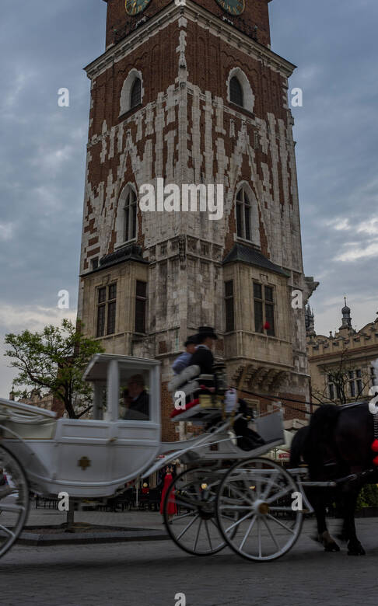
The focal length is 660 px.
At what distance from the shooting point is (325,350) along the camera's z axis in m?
53.9

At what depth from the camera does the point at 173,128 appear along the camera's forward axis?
29.8 m

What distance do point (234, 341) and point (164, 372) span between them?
135 inches

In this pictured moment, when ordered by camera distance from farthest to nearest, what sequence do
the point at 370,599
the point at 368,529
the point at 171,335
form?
the point at 171,335 → the point at 368,529 → the point at 370,599

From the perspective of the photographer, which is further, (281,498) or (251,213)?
(251,213)

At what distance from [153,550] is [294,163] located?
28.8 m

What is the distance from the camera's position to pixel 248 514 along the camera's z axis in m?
7.06

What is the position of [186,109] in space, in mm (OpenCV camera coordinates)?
(-123, -9009, 29754)

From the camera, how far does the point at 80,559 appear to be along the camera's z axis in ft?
26.2

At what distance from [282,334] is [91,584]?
24938mm

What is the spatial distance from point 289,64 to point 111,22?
1070cm

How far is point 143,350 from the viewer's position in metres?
28.6

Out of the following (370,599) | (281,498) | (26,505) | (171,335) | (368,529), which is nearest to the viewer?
(370,599)

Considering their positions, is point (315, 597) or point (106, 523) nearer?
point (315, 597)

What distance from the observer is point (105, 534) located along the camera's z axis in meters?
11.1

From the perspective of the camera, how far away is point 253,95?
3376 centimetres

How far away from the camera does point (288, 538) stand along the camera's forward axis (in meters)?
7.91

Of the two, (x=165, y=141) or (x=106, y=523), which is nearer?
(x=106, y=523)

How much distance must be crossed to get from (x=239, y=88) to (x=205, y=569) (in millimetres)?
30716

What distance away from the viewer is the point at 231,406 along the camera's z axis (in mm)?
7522

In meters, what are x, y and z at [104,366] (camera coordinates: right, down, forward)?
(-0.96, 0.71, 7.57)

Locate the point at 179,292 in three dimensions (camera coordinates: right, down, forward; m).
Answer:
(-0.41, -0.49, 27.79)

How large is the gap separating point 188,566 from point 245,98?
30.1 metres
